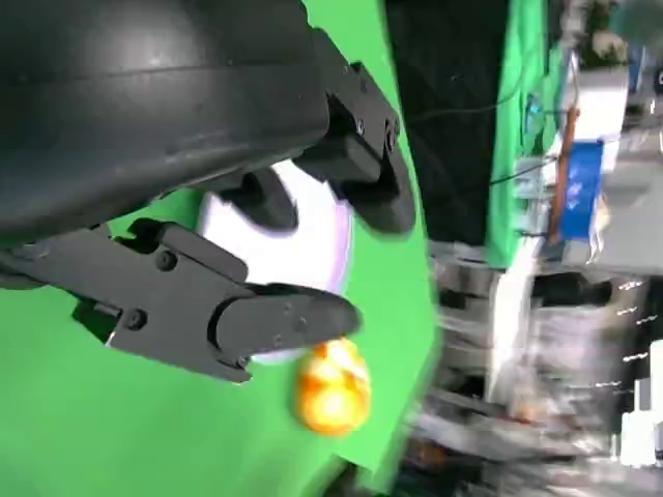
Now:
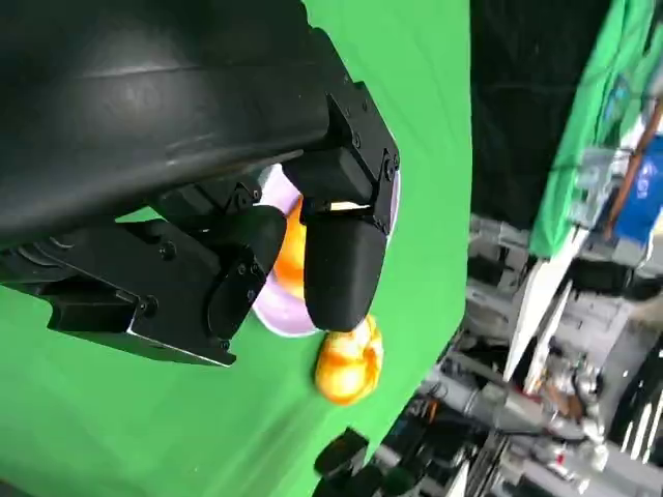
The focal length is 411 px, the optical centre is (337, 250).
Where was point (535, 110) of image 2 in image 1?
[464, 131]
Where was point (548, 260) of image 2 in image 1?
[504, 271]
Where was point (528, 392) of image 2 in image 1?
[512, 415]
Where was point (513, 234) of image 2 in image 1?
[467, 251]
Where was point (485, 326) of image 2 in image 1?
[459, 357]
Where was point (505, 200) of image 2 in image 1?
[453, 220]
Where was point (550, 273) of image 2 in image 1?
[510, 285]
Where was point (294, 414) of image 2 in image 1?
[278, 453]
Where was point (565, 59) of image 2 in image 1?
[481, 82]
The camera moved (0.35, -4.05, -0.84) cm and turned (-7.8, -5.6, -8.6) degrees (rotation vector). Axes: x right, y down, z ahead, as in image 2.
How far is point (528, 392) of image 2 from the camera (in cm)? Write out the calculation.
Same point in image 1: (512, 415)
Lens distortion: small
With the camera's turn undone = (512, 415) rotated by (7.8, 5.6, 8.6) degrees = (529, 386)
Shift in y = 386 - 392 = -6 px, too small to triangulate
Depth: about 284.5 cm
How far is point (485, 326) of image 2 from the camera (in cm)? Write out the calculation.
Same point in image 1: (459, 357)
Lens distortion: small
With the camera's turn undone = (459, 357) rotated by (7.8, 5.6, 8.6) degrees = (486, 321)
Shift in y = 321 - 326 = -5 px, too small to triangulate
Depth: about 345.9 cm
